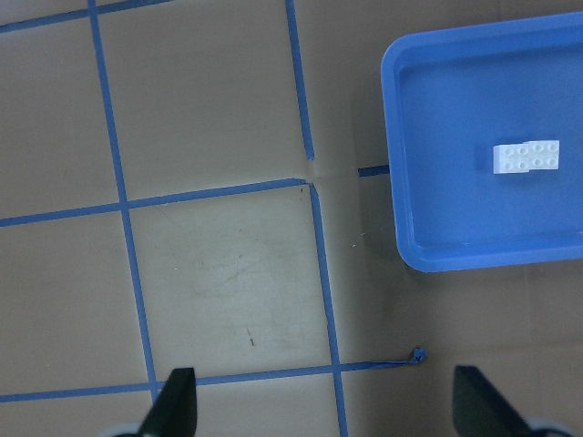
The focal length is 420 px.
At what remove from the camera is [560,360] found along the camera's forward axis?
20.11 inches

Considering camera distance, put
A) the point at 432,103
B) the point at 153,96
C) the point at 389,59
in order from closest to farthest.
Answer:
the point at 389,59 < the point at 432,103 < the point at 153,96

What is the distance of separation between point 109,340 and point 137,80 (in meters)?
0.339

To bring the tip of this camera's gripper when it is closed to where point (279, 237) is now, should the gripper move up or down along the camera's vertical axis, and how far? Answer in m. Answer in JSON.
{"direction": "up", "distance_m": 0.034}

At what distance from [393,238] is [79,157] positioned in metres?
0.409

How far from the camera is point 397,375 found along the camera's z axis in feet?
1.737

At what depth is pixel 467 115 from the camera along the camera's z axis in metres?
0.490

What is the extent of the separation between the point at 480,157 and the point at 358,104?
156 millimetres

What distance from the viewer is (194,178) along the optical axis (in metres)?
0.529

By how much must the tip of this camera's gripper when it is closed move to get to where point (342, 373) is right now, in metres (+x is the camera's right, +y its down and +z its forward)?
(0.048, 0.140, 0.375)

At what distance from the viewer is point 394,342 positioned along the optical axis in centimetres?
52.6

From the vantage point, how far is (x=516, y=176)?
0.493 meters

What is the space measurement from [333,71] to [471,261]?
0.273 meters

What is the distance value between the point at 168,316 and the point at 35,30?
15.77 inches

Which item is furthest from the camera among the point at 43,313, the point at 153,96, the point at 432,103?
the point at 43,313

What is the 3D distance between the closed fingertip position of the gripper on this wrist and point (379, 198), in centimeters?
37.3

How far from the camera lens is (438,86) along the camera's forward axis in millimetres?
489

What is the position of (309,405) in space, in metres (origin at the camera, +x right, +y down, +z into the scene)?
(0.018, 0.242, 0.543)

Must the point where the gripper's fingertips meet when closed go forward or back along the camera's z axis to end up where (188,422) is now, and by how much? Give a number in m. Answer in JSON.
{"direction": "back", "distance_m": 0.026}

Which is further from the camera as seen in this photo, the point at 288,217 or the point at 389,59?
the point at 288,217

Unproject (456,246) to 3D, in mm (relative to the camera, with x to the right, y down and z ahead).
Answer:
(193, 34, 504)

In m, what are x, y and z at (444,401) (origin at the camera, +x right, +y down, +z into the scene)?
(0.186, 0.231, 0.527)

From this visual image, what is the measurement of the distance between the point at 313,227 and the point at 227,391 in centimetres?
24.4

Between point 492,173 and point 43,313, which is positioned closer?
point 492,173

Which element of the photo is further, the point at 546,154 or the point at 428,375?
the point at 428,375

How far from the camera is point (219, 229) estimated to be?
1.747 ft

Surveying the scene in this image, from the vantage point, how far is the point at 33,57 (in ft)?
1.744
